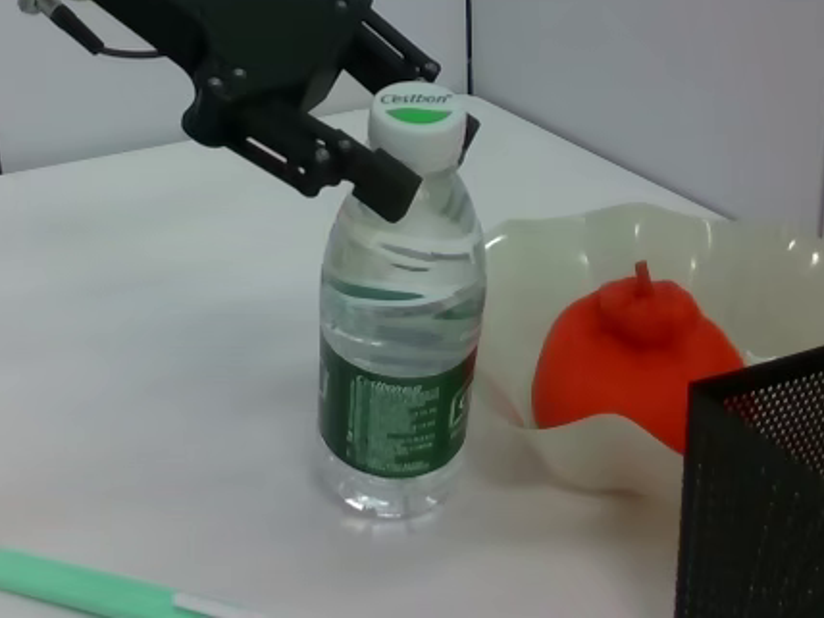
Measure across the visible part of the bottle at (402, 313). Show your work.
Physical size ~ 16.8 cm
Endpoints: (399, 517), (406, 82)
Size in the image = sqrt((406 - 399)**2 + (517 - 82)**2) = 435 px
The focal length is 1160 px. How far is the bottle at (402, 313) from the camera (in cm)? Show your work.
Depth = focal length * physical size / size in the image = 1160 * 16.8 / 435 = 44.8 cm
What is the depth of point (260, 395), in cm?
56.1
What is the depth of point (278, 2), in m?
0.39
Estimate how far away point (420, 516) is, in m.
0.45
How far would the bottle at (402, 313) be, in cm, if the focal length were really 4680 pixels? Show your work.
Depth = focal length * physical size / size in the image = 4680 * 16.8 / 435 = 180.7 cm
